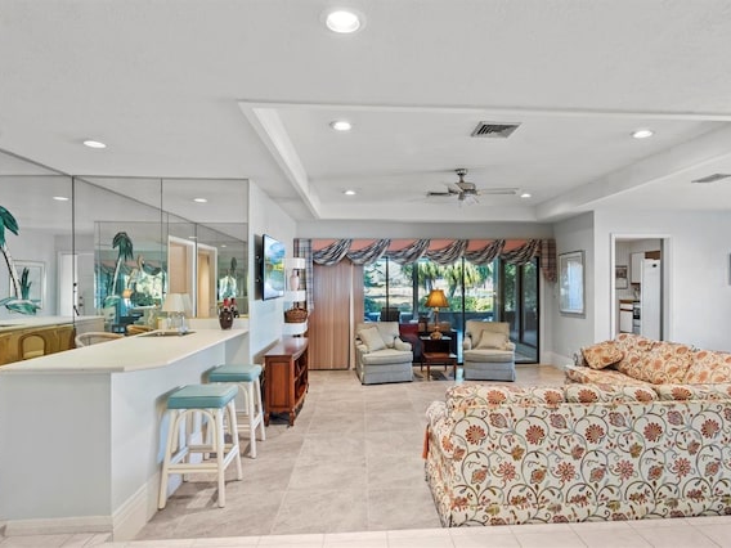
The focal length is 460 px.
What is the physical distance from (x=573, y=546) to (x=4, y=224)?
4681 millimetres

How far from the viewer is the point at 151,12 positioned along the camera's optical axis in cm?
171

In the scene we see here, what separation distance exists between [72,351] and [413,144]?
2.90m

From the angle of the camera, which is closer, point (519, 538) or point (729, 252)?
point (519, 538)

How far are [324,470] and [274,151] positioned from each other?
2380 millimetres

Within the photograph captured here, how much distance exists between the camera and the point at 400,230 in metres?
7.50

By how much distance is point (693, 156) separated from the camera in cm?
374

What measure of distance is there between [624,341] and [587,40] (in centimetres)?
406

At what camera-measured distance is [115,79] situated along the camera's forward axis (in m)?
2.27

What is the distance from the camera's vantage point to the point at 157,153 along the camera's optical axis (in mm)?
3565

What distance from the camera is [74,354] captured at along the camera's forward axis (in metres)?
2.85

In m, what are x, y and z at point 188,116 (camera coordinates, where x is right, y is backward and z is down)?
(-1.04, -2.75, -0.93)

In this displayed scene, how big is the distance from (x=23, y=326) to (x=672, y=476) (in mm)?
4883

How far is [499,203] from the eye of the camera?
270 inches

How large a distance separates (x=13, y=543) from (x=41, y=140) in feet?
8.19

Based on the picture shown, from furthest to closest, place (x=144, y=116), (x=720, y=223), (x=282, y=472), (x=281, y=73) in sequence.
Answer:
(x=720, y=223) → (x=282, y=472) → (x=144, y=116) → (x=281, y=73)

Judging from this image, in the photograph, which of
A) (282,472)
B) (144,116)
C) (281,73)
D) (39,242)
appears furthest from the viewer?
(39,242)

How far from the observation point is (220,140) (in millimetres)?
3211

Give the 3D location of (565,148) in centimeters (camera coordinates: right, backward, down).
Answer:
(176, -398, -110)

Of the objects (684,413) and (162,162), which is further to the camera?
(162,162)

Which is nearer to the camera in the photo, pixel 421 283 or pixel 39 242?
pixel 39 242

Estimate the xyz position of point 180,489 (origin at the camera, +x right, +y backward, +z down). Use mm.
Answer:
(-1253, -3174, 1467)

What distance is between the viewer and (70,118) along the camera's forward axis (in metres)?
2.85
